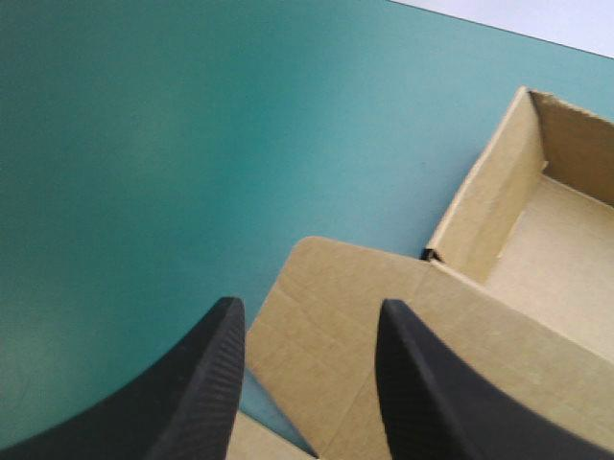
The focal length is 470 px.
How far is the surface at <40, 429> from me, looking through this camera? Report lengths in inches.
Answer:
About 15.8in from the camera.
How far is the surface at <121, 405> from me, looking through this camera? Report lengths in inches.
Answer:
About 2.8in from the camera.
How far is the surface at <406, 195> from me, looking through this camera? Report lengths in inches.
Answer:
About 19.0in from the camera.
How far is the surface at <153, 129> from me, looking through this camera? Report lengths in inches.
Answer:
About 20.9in from the camera.
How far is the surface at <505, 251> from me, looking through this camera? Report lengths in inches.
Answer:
About 17.8in from the camera.
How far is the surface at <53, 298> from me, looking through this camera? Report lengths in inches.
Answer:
About 17.8in from the camera.
